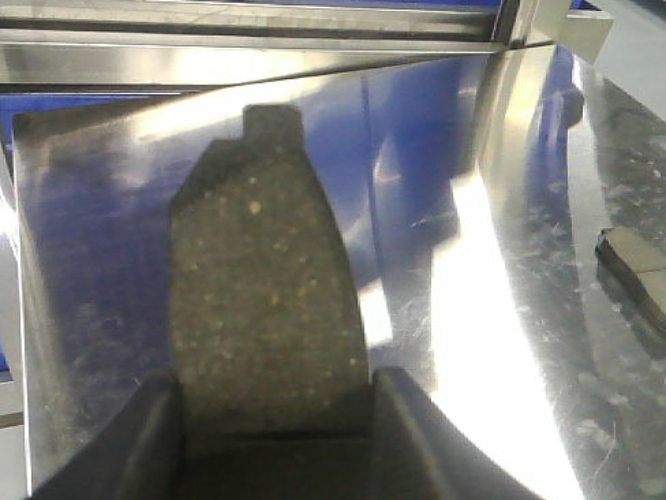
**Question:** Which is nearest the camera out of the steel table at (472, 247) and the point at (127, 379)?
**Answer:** point at (127, 379)

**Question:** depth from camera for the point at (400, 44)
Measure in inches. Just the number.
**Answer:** 30.5

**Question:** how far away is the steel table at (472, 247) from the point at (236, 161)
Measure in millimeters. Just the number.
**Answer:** 435

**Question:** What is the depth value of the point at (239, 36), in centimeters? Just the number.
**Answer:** 69.5

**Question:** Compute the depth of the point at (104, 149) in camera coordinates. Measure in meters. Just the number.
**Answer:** 0.585

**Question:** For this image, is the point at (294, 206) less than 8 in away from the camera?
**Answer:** yes

